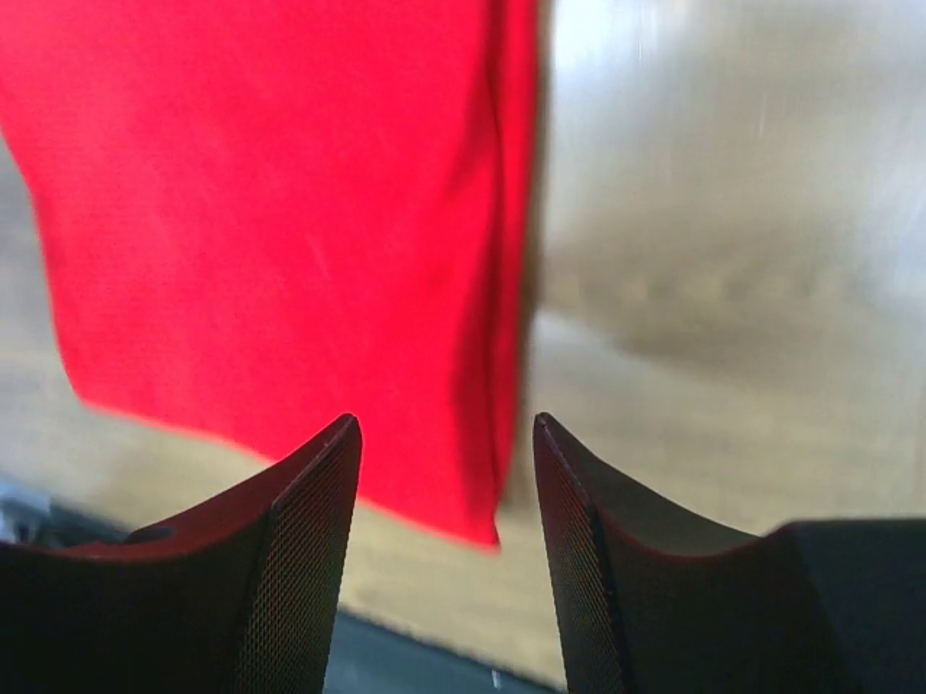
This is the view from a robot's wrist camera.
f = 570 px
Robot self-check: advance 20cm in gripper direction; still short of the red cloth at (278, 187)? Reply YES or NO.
NO.
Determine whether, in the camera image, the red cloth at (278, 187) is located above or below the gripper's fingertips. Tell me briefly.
The red cloth at (278, 187) appears above the gripper's fingertips in the camera image.
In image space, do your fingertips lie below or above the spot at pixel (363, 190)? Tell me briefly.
In the picture, the fingertips are below the spot at pixel (363, 190).
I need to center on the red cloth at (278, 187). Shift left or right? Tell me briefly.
Left, judging by the image.
